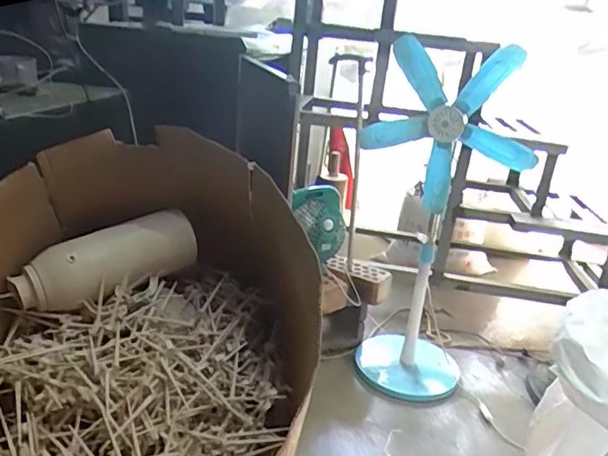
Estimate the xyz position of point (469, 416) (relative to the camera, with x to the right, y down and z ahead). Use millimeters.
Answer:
(498, 569, 1636)

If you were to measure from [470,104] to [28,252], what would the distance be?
112.8cm

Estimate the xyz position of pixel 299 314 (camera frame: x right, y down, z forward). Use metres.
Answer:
(-0.010, 0.196, 1.233)

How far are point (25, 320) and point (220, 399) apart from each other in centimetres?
43.7

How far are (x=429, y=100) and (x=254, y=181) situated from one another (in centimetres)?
75.0

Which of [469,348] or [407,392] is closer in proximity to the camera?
[407,392]

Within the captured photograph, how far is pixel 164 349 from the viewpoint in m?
0.970

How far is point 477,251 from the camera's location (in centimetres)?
260.7

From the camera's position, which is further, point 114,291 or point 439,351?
point 439,351

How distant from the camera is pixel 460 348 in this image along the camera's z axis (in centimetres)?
195.8

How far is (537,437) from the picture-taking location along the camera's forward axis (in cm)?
80.5

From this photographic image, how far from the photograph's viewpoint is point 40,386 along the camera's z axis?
0.945 meters

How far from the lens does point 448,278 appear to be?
1.978m

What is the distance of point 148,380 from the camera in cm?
92.6

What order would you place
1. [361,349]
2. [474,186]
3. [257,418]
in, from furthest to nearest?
[474,186] → [361,349] → [257,418]

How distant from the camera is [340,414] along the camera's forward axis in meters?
1.863

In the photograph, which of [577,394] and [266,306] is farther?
[266,306]

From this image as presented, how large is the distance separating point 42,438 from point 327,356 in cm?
105.7

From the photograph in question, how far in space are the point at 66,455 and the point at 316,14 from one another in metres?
1.725

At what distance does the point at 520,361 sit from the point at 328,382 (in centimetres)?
66.9

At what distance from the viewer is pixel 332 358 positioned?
186.3 cm

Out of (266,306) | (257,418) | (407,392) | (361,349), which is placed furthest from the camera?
(361,349)

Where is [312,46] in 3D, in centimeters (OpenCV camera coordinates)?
(3.5, -75.9, 226.6)
